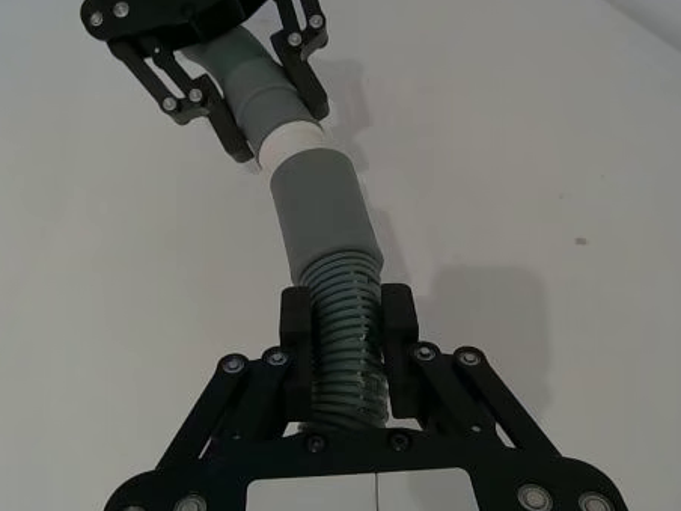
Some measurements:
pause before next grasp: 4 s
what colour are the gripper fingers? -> black
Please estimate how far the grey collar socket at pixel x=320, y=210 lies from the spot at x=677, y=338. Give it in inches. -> 6.8in
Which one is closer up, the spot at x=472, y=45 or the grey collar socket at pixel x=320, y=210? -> The grey collar socket at pixel x=320, y=210
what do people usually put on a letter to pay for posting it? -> a postage stamp
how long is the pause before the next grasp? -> the pause before the next grasp is 4 seconds.
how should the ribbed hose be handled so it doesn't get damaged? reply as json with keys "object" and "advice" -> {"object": "ribbed hose", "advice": "grip it gently and avoid crushing or sharply bending the ribs"}
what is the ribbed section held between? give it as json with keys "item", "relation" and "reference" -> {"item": "ribbed section", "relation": "between", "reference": "the jaws of the nearer gripper"}
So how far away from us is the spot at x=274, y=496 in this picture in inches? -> 4.4in
